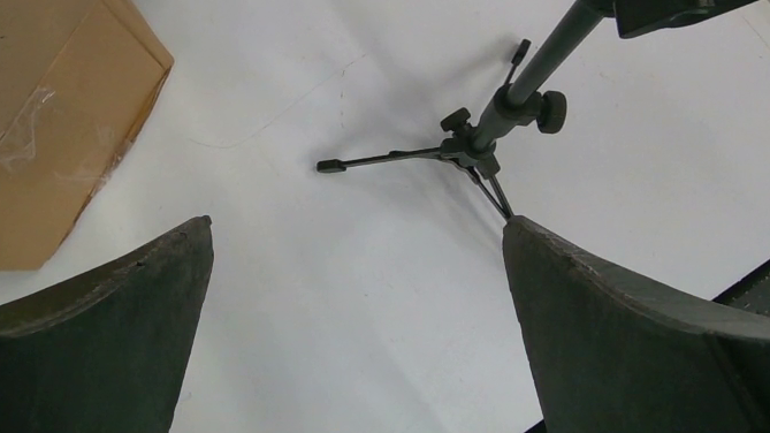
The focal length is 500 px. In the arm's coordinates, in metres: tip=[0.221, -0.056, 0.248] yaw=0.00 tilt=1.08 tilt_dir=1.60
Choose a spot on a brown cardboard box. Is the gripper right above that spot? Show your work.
Brown cardboard box: pixel (21, 65)
Where the gripper would land: (379, 253)
Offset right in the image: about -0.177 m
Offset up in the image: about 0.091 m
Image right, in the arm's axes = (cos(yaw), sin(yaw)) = (cos(0.00), sin(0.00)) = (1.000, 0.000)
Image up, in the arm's axes = (-sin(yaw), cos(yaw)) = (0.000, 1.000)
Move = offset right * image right + offset up * image up = -0.177 * (1.000, 0.000) + 0.091 * (0.000, 1.000) = (-0.177, 0.091) m
Target = tip + move = (0.221, -0.056) + (-0.177, 0.091) = (0.044, 0.035) m
Length of the move = sqrt((-0.177)^2 + 0.091^2) = 0.199 m
Lined up (within 0.02 m)? 0.199 >= 0.02, so no
